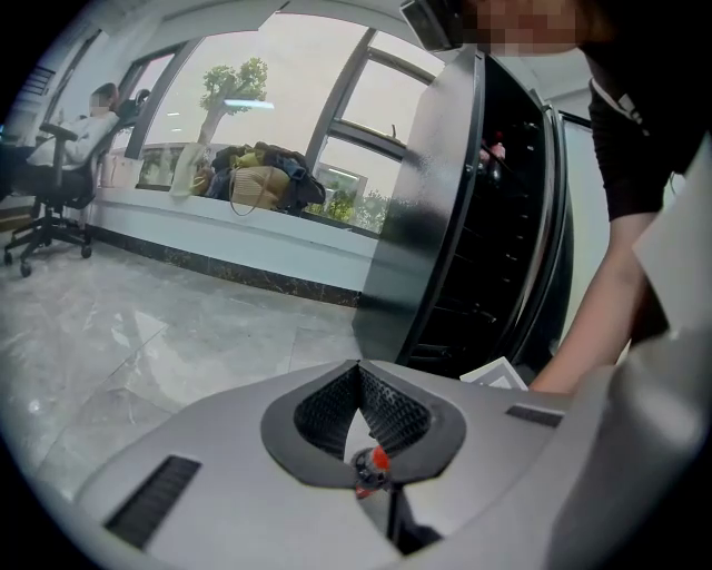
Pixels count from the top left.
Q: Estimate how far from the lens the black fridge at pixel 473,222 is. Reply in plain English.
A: The black fridge at pixel 473,222 has a depth from the camera of 39.6 cm.
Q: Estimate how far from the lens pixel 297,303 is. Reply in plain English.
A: Pixel 297,303 has a depth from the camera of 77.5 cm.
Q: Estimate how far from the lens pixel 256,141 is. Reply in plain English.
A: Pixel 256,141 has a depth from the camera of 81.1 cm.
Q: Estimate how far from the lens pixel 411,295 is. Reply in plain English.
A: Pixel 411,295 has a depth from the camera of 34.0 cm.
